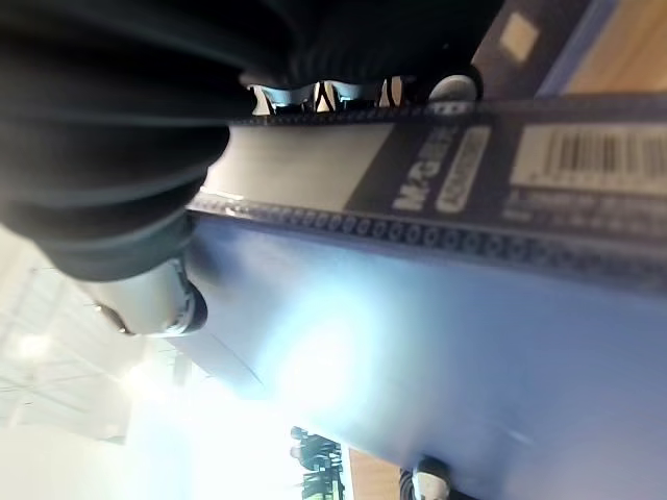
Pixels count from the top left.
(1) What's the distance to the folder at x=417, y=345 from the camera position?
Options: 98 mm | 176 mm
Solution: 98 mm
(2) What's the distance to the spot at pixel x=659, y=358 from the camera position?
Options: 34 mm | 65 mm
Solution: 65 mm
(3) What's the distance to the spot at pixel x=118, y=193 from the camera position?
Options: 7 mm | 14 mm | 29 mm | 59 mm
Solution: 59 mm
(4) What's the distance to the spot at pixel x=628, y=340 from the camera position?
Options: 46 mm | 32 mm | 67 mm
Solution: 67 mm
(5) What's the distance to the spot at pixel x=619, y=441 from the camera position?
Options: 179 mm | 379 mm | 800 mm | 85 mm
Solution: 85 mm
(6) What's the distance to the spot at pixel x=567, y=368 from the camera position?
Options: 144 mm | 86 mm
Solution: 86 mm
